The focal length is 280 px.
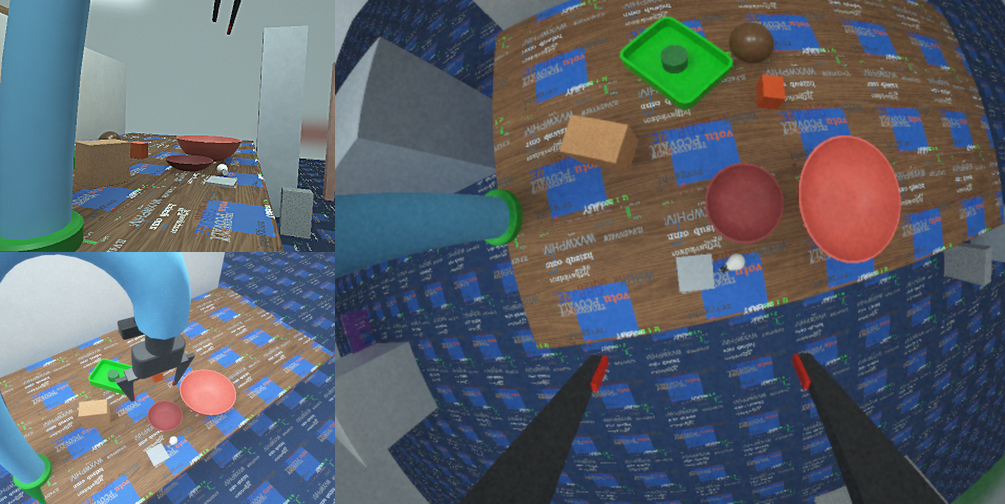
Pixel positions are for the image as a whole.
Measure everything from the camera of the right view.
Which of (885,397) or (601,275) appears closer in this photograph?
(601,275)

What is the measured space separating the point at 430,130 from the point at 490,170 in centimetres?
38.2

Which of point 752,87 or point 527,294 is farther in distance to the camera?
point 527,294

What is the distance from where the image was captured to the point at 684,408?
3.630ft

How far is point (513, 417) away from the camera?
1198 millimetres

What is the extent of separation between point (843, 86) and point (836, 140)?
14.2 cm

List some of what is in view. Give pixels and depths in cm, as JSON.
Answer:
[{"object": "bowl", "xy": [743, 203], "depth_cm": 37.0}, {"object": "tile", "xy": [695, 273], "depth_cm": 38.5}, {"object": "bulb", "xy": [733, 263], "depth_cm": 36.3}, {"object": "cylinder", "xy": [674, 58], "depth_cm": 33.1}, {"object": "box", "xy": [599, 143], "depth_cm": 30.8}, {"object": "block", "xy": [770, 91], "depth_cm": 31.4}]

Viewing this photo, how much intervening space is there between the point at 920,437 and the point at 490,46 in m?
3.64

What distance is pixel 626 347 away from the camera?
108.9 cm

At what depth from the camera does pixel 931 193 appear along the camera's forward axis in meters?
0.34

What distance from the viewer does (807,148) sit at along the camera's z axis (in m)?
0.36

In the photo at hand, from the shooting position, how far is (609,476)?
1201mm

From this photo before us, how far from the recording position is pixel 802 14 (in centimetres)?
32.5

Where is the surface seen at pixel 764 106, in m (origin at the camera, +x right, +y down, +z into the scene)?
(0.132, -0.211, 0.346)

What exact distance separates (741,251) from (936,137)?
0.48 metres

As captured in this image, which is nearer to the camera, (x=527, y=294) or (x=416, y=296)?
(x=527, y=294)

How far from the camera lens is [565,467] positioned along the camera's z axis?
4.002 feet

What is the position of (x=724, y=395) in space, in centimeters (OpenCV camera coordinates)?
(22.4, 62.8, 108.7)
